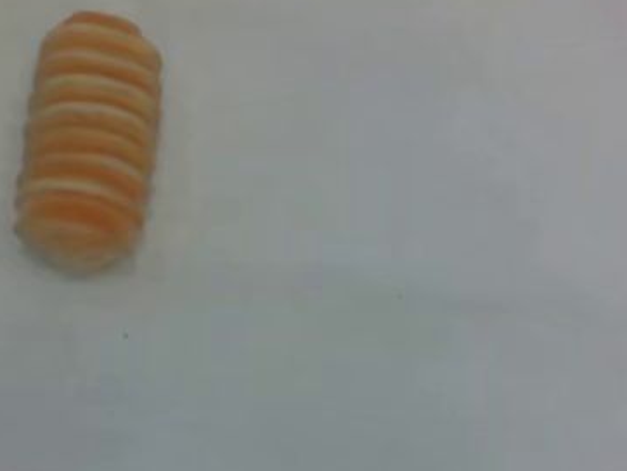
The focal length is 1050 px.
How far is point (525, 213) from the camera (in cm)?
52.6
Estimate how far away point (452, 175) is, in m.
0.538
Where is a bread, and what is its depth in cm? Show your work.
Position in the image: (94, 122)
Endpoints: (26, 134), (154, 151)
Apparent span = sqrt((154 - 26)^2 + (151 - 134)^2) = 129 px
Actual span ≈ 6.2 cm
Distance = focal length * actual span / apparent span = 1050 * 6.2 / 129 = 50.5 cm
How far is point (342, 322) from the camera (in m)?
0.492
